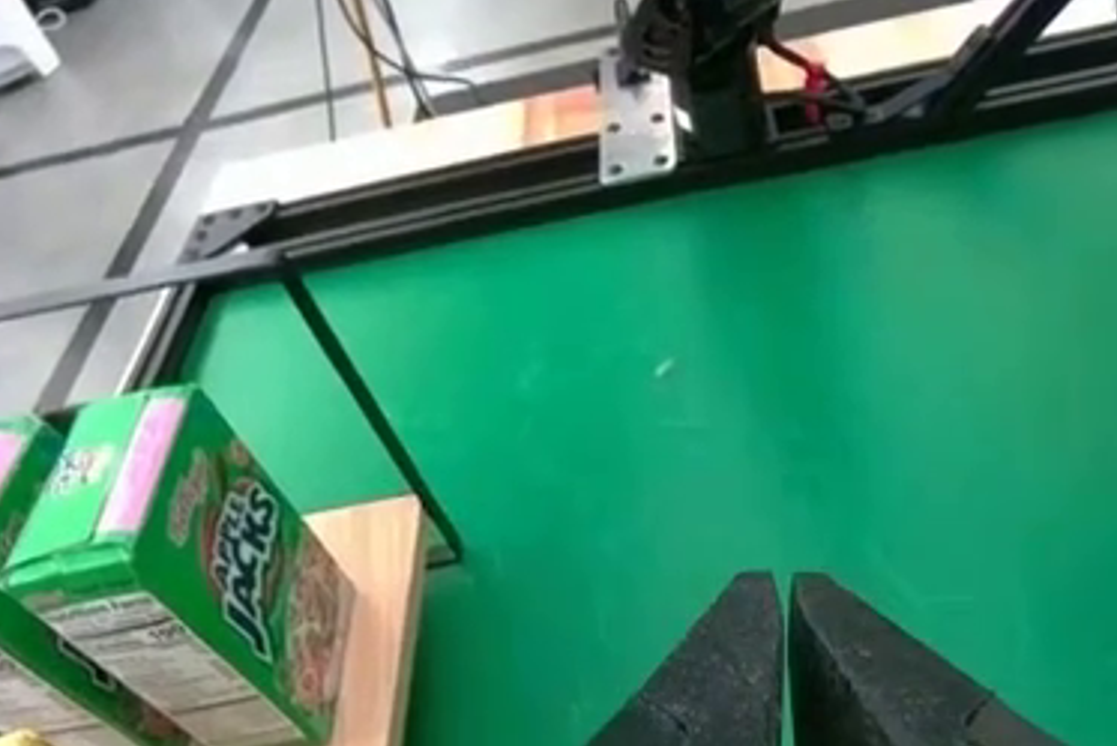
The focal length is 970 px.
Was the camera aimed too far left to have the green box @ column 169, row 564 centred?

No

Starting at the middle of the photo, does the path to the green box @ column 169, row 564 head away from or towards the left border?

Towards

